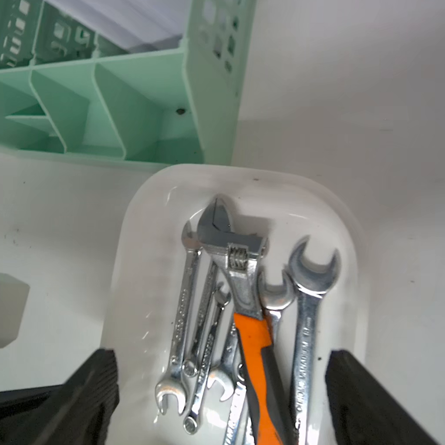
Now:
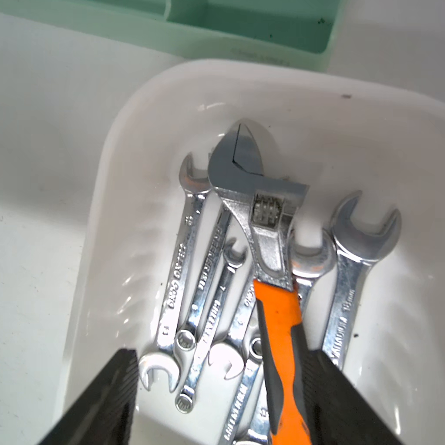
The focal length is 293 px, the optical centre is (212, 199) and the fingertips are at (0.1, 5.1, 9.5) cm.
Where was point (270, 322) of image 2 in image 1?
[245, 345]
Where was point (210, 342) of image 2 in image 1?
[208, 369]
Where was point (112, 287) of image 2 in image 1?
[135, 321]
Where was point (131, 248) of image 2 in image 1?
[145, 294]
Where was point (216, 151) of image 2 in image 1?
[202, 218]
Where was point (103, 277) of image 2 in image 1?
[128, 312]
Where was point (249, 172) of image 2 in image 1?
[223, 231]
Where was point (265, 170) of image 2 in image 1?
[234, 229]
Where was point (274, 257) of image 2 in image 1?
[246, 293]
